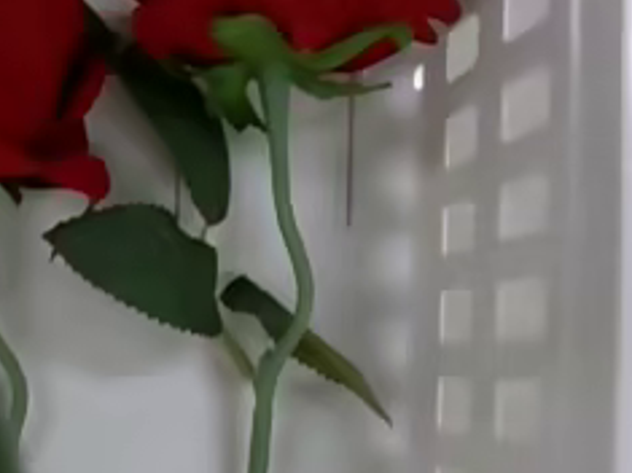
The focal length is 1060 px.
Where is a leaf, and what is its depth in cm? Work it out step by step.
Location: (146, 259)
Edge pixels: (72, 220), (214, 291)
Apparent size = √((214 − 72)² + (291 − 220)²) = 159 px
Physical size ≈ 4.3 cm
Distance = focal length × physical size / apparent size = 1060 × 4.3 / 159 = 28.7 cm
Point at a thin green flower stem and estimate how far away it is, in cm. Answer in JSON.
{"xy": [275, 92], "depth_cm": 27.0}
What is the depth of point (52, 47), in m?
0.25
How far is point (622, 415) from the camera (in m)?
0.22
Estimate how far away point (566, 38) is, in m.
0.24
